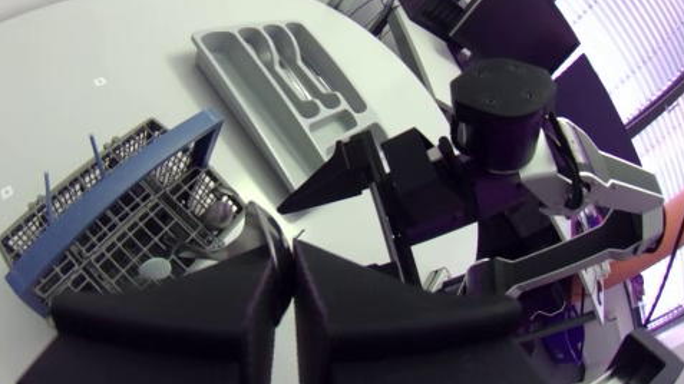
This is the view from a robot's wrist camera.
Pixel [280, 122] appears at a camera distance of 0.54 m.
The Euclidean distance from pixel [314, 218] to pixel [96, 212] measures 0.38 m.
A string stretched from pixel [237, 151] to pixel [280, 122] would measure 0.10 m.
